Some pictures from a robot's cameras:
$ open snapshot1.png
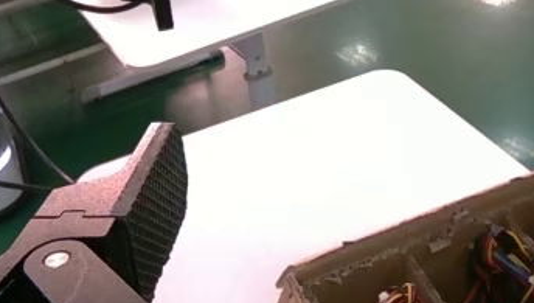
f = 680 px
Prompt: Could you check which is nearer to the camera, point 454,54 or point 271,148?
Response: Point 271,148

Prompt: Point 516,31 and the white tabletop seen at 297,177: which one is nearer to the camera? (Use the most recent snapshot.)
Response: The white tabletop seen at 297,177

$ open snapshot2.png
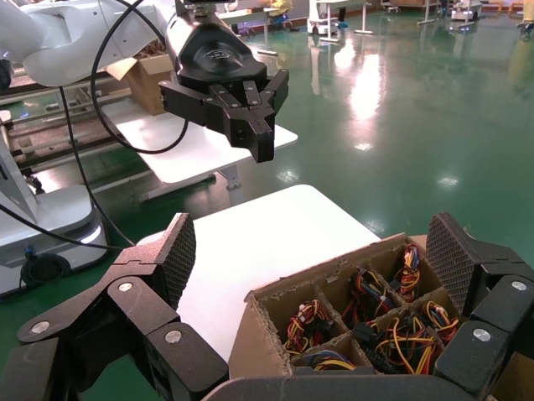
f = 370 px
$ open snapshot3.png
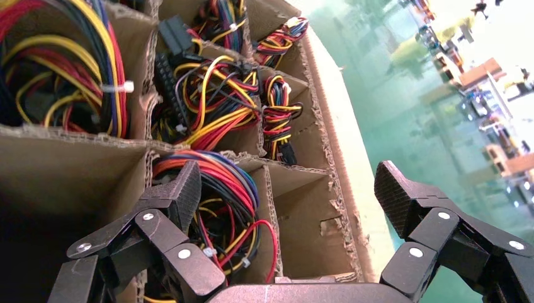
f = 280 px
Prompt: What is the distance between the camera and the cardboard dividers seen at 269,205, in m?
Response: Approximately 0.19 m

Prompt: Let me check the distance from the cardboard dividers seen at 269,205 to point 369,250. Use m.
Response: Approximately 0.10 m

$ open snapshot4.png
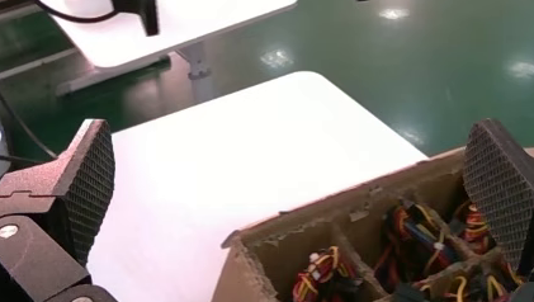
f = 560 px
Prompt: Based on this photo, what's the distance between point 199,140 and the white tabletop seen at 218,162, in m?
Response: Approximately 0.08 m

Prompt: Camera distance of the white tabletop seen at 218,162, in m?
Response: Approximately 1.00 m

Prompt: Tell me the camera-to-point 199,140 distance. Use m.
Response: Approximately 1.05 m

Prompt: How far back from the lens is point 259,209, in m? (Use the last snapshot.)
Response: Approximately 0.90 m

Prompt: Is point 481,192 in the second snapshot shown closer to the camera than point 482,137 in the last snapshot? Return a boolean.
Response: False

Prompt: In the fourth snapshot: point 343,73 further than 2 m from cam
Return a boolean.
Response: True

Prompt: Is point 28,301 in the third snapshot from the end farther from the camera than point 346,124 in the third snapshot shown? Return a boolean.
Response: True

